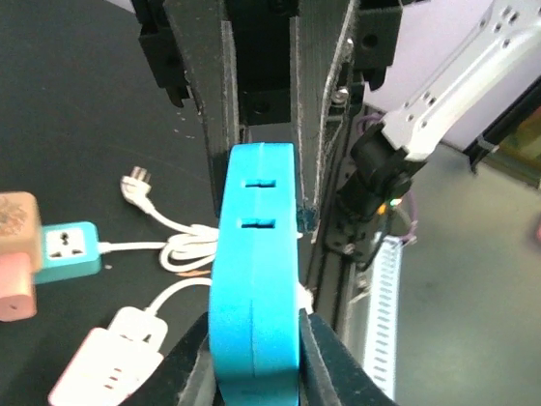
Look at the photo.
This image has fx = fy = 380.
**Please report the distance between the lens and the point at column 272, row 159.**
The camera is 9.7 cm from the point at column 272, row 159.

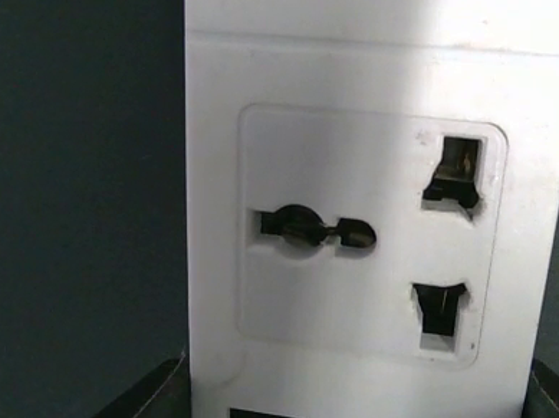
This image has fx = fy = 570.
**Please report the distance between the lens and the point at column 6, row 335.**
The camera is 13.7 cm from the point at column 6, row 335.

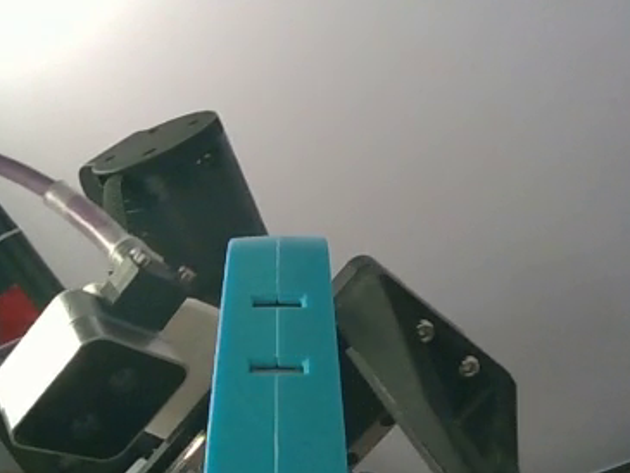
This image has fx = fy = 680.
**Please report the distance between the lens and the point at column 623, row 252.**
The camera is 64.7 cm from the point at column 623, row 252.

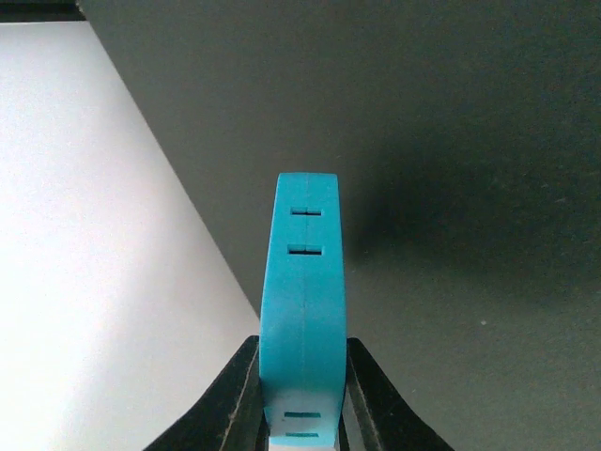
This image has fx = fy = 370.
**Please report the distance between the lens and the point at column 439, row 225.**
The camera is 10.7 cm from the point at column 439, row 225.

